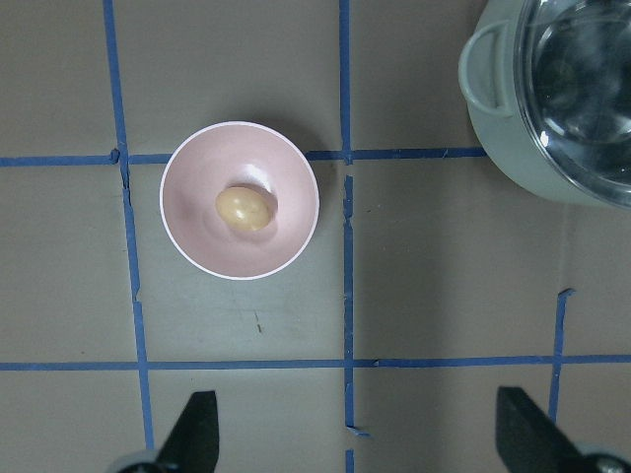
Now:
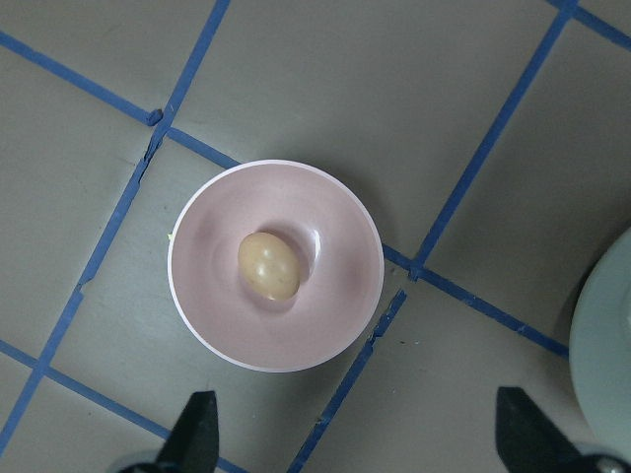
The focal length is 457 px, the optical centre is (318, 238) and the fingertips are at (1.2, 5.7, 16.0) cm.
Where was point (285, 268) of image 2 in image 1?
[253, 203]
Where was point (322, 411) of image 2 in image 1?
[343, 289]
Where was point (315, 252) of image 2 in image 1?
[270, 182]
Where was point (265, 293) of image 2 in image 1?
[249, 226]
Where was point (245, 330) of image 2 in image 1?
[251, 259]
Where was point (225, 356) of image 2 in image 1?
[248, 277]
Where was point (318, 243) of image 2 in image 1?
[269, 175]
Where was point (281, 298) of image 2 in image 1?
[262, 225]
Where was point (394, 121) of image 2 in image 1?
[272, 62]
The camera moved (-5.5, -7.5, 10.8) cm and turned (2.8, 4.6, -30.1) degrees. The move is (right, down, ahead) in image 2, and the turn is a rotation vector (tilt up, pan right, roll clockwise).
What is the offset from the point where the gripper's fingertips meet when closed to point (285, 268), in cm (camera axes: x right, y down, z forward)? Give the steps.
Match in image 1: (253, 203)
Lens distortion: small
With the camera's turn undone = (253, 203) rotated by (-2.8, -4.6, 30.1) degrees = (238, 187)
Disparity in y = 187 - 268 = -81 px
Pixels from centre = 187 - 238 = -51 px
Depth = (focal length * move down - pixels from centre * move ahead) / disparity = (457 * (-7.5) - (-51) * 10.8) / (-81) = (-3427.5 - (-550.8)) / (-81) = -2876.7 / (-81) = 35.5 cm
Right of the camera = (x - centre x) * depth / focal length = (285 - 318) * 35.5 / 457 = -2.6 cm
Down from the camera = (y - centre y) * depth / focal length = (268 - 238) * 35.5 / 457 = 2.3 cm
From the fingertips = (right, down, depth) - fingertips = (-2.6, 2.3, 35.5) - (1.2, 5.7, 16.0) = (-3.8, -3.4, 19.5) cm
Between the fingers? no
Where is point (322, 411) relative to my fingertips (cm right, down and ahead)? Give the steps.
Match in image 1: (343, 289)
Lens distortion: small
With the camera's turn undone = (343, 289) rotated by (-2.8, -4.6, 30.1) degrees = (273, 307)
Disparity in y = 307 - 411 = -104 px
Pixels from centre = 307 - 238 = 69 px
Depth = (focal length * move down - pixels from centre * move ahead) / disparity = (457 * (-7.5) - 69 * 10.8) / (-104) = (-3427.5 - 745.2) / (-104) = -4172.7 / (-104) = 40.1 cm
Right of the camera = (x - centre x) * depth / focal length = (322 - 318) * 40.1 / 457 = 0.4 cm
Down from the camera = (y - centre y) * depth / focal length = (411 - 238) * 40.1 / 457 = 15.2 cm
From the fingertips = (right, down, depth) - fingertips = (0.4, 15.2, 40.1) - (1.2, 5.7, 16.0) = (-0.8, 9.5, 24.1) cm
Between the fingers? no
